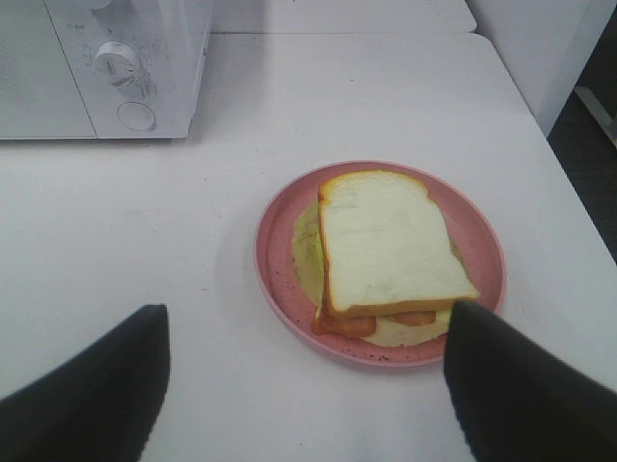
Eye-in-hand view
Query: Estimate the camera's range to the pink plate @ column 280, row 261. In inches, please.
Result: 16.6 in.
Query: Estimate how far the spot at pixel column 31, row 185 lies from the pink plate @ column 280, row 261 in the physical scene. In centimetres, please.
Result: 26.9 cm.
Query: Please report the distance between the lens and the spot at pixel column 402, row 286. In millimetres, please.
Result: 359 mm.
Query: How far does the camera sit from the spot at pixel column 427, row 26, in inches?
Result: 27.8 in.
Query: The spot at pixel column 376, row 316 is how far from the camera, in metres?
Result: 0.360 m.
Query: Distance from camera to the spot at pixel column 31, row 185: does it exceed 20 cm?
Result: Yes.
